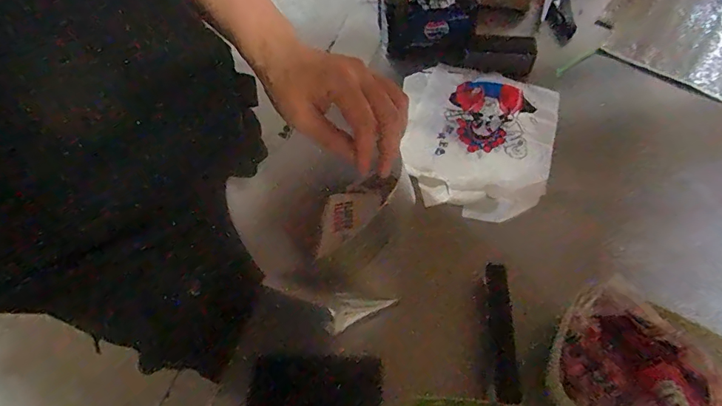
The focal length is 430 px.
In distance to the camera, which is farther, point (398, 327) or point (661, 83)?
point (661, 83)

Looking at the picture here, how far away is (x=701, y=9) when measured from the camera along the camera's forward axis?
83.1cm

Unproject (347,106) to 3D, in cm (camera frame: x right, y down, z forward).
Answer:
(-1.2, -8.4, 36.9)

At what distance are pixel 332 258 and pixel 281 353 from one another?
0.422 feet

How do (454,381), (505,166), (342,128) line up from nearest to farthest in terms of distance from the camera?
(342,128) < (454,381) < (505,166)

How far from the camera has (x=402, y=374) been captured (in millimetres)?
535

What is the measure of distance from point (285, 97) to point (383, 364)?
34.7 cm

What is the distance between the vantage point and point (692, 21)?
82.5 cm

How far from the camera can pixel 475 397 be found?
51.0 cm

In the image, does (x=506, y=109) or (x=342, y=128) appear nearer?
(x=342, y=128)

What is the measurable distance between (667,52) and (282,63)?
77.3cm

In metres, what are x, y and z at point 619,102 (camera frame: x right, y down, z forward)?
(0.514, -0.200, 0.837)

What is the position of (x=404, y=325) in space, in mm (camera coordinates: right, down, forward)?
(56, 157, 564)

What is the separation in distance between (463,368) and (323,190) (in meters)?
0.28

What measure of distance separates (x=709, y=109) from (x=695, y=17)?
235 millimetres

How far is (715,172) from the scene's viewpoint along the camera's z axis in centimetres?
74.4

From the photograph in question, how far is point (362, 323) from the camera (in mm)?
565

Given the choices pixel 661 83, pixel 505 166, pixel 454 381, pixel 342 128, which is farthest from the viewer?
pixel 661 83

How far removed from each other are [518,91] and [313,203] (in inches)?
18.33

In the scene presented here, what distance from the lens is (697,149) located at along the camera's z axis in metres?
0.76

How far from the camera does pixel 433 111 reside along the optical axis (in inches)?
30.28

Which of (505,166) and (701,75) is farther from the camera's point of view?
(701,75)

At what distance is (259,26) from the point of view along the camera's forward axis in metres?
0.39
